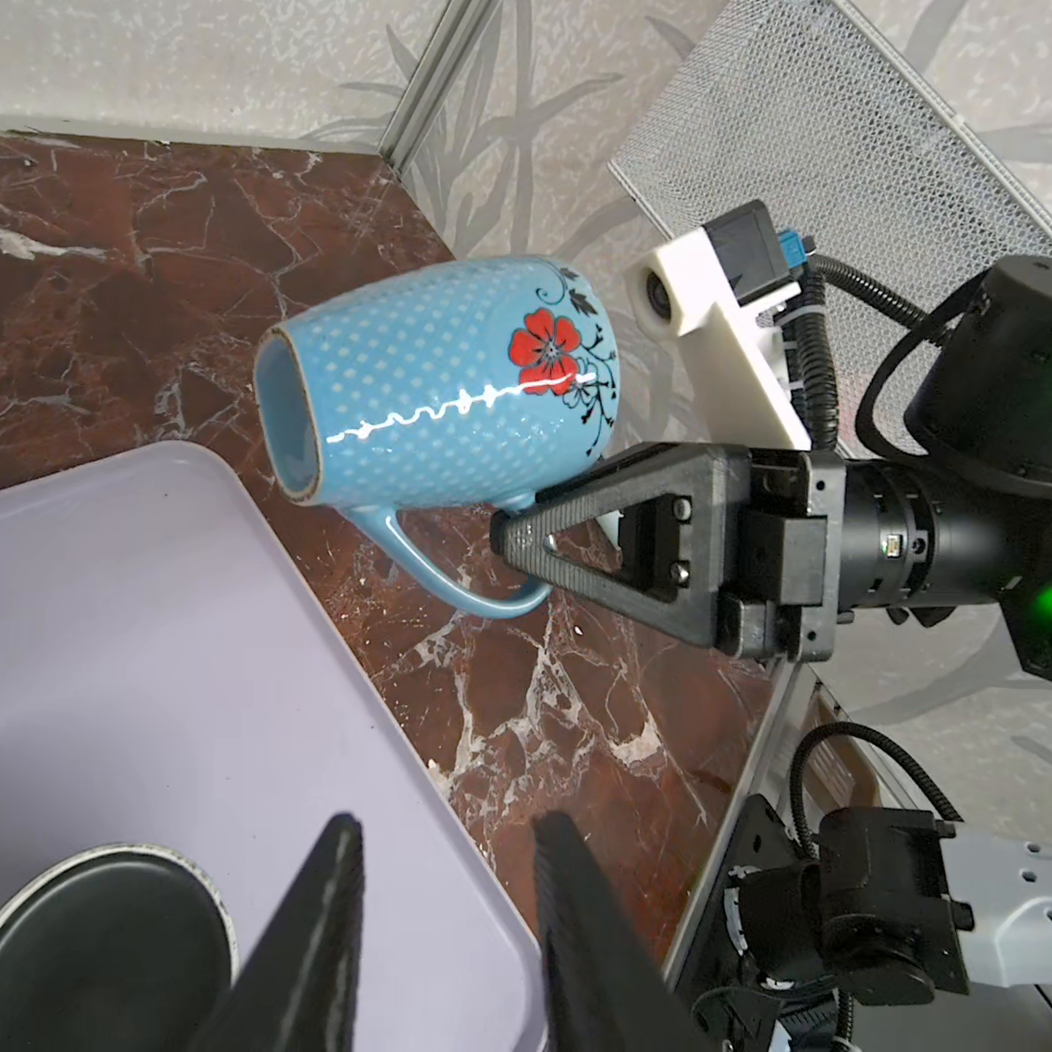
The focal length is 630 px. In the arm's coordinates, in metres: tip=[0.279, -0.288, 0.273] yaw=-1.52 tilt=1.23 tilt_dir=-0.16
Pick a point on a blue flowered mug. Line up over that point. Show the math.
Blue flowered mug: at (430, 388)
Going straight down, the gripper lands at: (174, 968)
Offset right in the picture: about 0.005 m
Offset up in the picture: about 0.116 m
Picture right, in the arm's axes = (cos(yaw), sin(yaw)) = (cos(-1.52), sin(-1.52)) = (0.051, -0.999)
Picture up, in the arm's axes = (-sin(yaw), cos(yaw)) = (0.999, 0.051)
Move = offset right * picture right + offset up * picture up = 0.005 * (0.051, -0.999) + 0.116 * (0.999, 0.051) = (0.116, 0.001) m
Target = tip + move = (0.279, -0.288) + (0.116, 0.001) = (0.395, -0.287) m
Length of the move = sqrt(0.116^2 + 0.001^2) = 0.116 m
Lined up already (within 0.02 m)? 0.116 >= 0.02, so no
